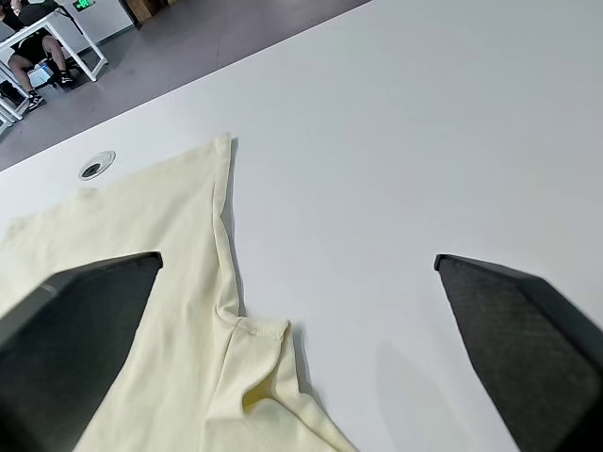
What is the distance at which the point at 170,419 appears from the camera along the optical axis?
0.589ft

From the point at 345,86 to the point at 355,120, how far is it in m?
0.07

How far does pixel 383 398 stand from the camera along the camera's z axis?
15.1 cm

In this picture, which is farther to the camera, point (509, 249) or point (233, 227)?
point (233, 227)

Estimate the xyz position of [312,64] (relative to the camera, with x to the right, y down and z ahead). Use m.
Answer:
(0.014, -0.233, 0.377)

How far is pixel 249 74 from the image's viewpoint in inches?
16.48

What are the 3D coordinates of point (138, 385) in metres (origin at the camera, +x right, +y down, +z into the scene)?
(-0.113, 0.100, 0.200)

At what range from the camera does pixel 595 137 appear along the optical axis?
0.649 feet

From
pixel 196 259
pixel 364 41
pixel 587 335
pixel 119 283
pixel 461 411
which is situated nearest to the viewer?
pixel 587 335

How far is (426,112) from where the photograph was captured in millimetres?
264

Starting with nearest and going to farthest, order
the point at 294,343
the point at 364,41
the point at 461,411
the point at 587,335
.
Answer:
the point at 587,335
the point at 461,411
the point at 294,343
the point at 364,41

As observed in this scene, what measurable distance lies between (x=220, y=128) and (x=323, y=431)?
34.2 cm

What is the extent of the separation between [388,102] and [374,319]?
0.23 meters

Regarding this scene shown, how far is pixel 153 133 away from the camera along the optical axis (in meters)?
0.41

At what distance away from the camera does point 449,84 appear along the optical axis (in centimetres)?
27.6

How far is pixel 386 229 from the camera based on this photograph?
210 mm

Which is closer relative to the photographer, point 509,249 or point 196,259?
point 509,249

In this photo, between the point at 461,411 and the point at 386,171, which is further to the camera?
the point at 386,171

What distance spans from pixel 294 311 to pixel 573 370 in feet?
0.52

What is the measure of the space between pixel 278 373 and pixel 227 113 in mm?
333

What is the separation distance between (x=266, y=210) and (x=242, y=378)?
141 mm

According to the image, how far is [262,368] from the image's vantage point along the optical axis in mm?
177

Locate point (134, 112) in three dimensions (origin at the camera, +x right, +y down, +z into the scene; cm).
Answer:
(-27.7, -21.5, 47.5)
